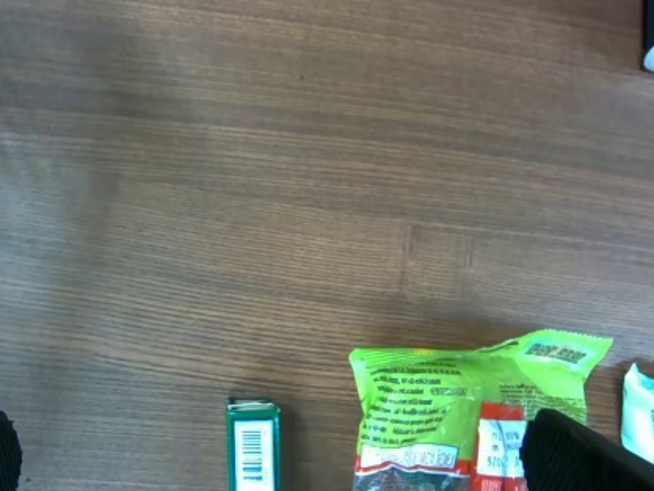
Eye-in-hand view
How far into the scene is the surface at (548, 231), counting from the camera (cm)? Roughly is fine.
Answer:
Around 31 centimeters.
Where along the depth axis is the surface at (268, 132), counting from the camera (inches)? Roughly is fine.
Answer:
The surface at (268, 132) sits about 11 inches away.
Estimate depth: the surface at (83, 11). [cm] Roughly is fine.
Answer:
It's 27 centimeters away.
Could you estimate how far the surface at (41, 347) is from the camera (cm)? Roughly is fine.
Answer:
It's roughly 24 centimeters from the lens.
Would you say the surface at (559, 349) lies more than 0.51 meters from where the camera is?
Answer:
no
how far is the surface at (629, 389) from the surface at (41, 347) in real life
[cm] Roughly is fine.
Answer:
roughly 31 centimeters
